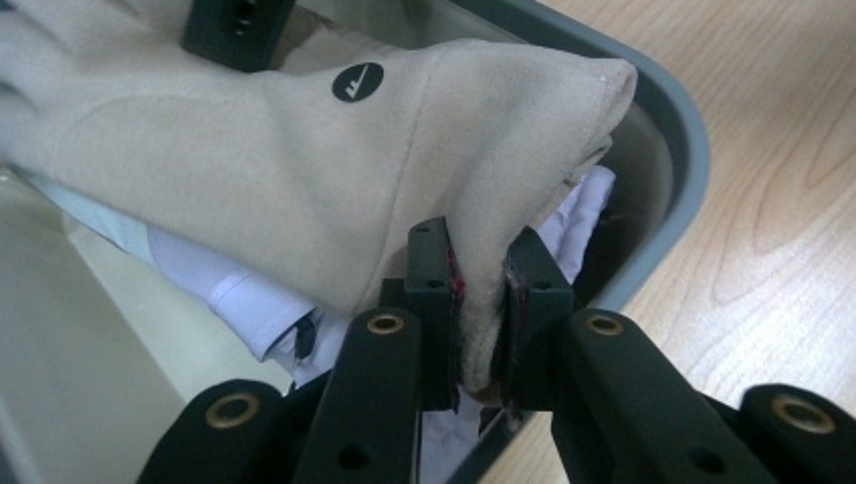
For my lab report, what is the width of the small round black logo at x=358, y=81? Give it in metres. Just the number.
Answer: 0.012
Guess how far the glove at x=289, y=166 is from the lens. Give it in metres. Just the number.
Answer: 0.098
please estimate depth for the small round black logo at x=358, y=81
Give it in metres. Just the number.
Answer: 0.099
